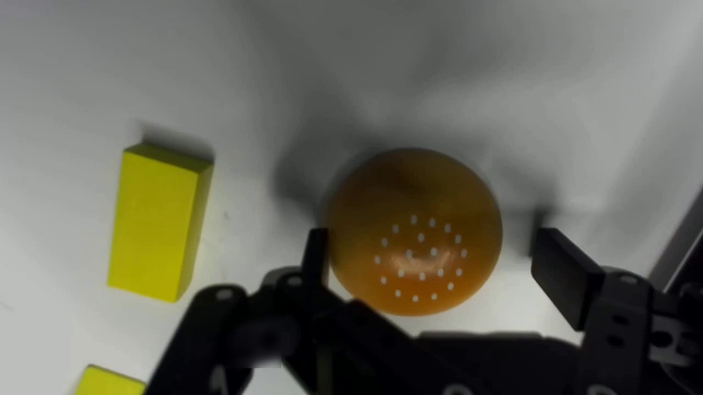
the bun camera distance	6 inches
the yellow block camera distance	6 inches
